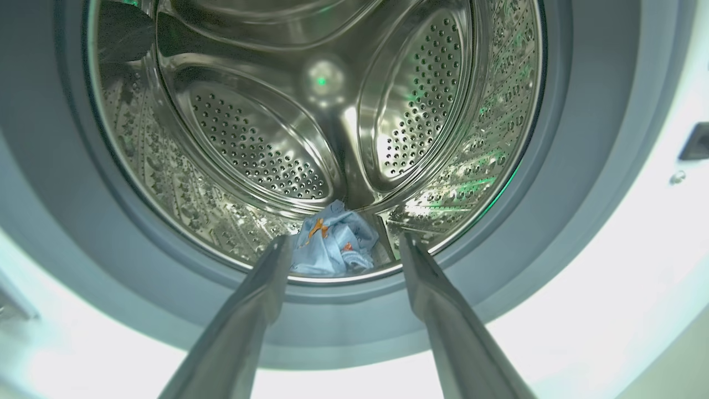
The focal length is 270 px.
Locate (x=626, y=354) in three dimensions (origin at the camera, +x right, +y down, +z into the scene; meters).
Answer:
(0.236, 0.140, 0.215)

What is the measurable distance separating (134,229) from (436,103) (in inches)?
17.18

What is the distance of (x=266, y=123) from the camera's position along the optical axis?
444 millimetres

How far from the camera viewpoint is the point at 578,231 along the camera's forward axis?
0.155 meters

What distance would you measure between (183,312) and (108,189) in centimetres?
8.5

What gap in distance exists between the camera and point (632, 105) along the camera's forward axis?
119mm

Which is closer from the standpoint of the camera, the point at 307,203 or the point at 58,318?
the point at 58,318

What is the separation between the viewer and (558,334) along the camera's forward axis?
0.203m

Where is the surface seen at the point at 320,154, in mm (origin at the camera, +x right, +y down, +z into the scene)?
(-55, -65, 472)

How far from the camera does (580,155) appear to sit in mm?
148

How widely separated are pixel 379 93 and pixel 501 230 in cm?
30.1

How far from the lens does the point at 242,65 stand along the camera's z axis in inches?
15.49

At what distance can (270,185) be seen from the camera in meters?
0.495

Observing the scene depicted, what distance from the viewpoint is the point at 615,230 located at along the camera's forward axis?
163 mm

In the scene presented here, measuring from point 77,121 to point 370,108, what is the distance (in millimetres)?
363

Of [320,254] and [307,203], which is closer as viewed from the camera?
[320,254]

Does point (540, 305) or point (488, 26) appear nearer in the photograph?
point (540, 305)
